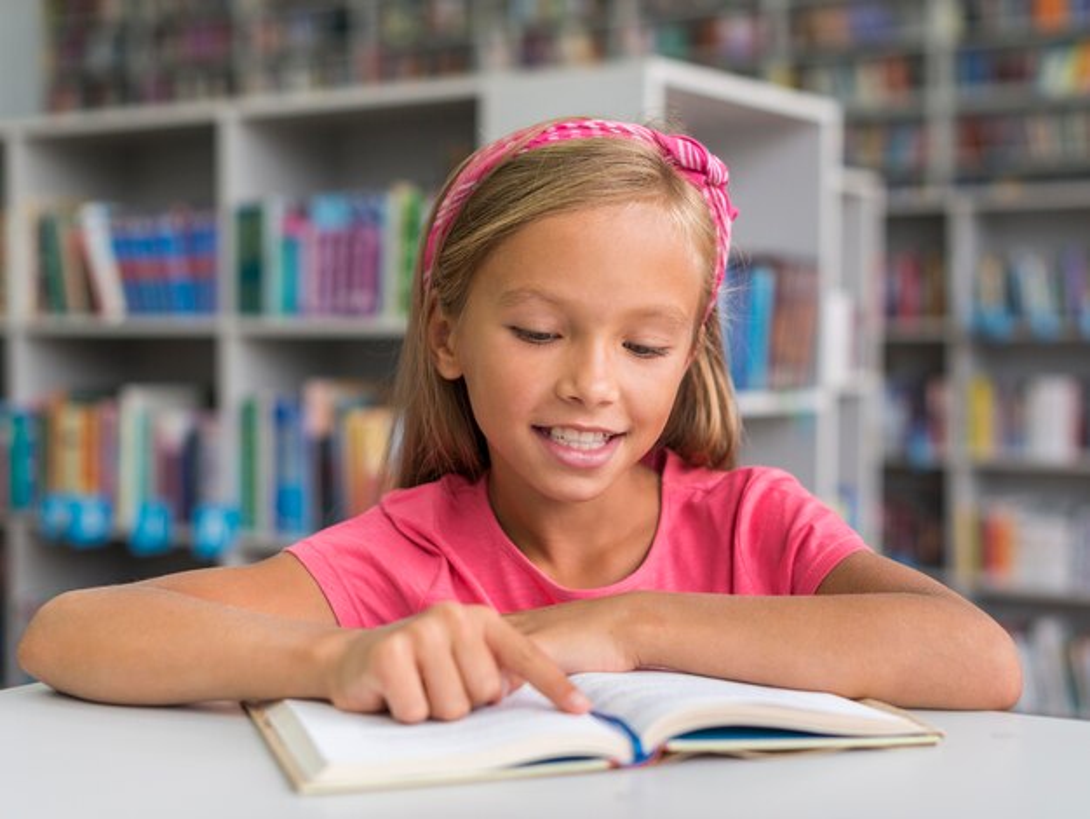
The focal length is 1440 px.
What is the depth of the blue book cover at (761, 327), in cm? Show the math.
Edge pixels: (764, 265), (757, 390)
Real span ~ 23.6 cm
Apparent span = sqrt((764 - 757)**2 + (390 - 265)**2) = 125 px
Distance from the camera = focal length * real span / apparent span = 1440 * 23.6 / 125 = 271.9 cm
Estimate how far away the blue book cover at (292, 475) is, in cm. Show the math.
Edge pixels: (290, 399), (293, 536)
Real span ~ 28.0 cm
Apparent span = sqrt((293 - 290)**2 + (536 - 399)**2) = 137 px
Distance from the camera = focal length * real span / apparent span = 1440 * 28.0 / 137 = 294.3 cm
